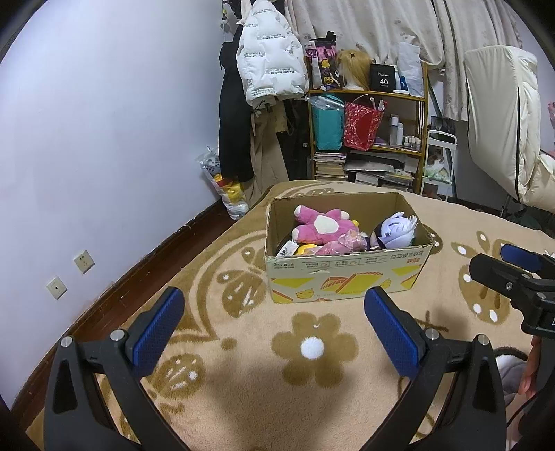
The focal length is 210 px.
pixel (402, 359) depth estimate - 6.0 centimetres.
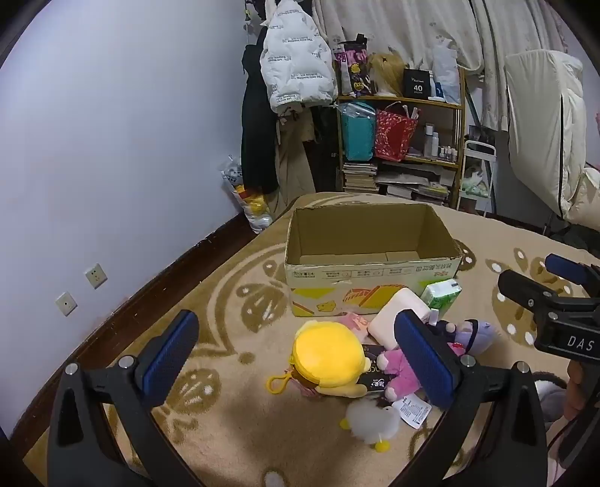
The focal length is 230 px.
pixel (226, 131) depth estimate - 118.7 centimetres.
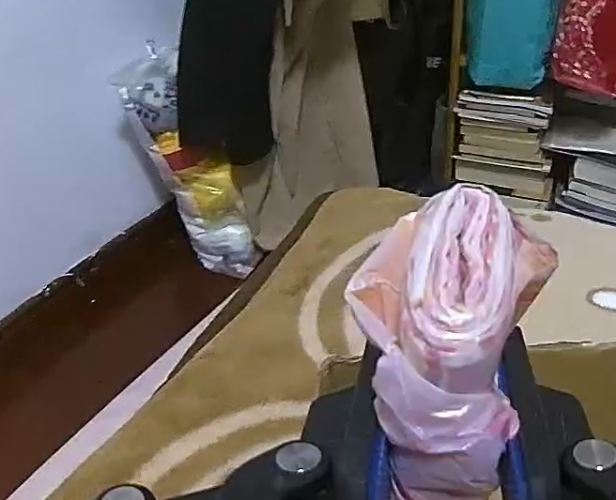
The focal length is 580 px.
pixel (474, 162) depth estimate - 117.2 centimetres.
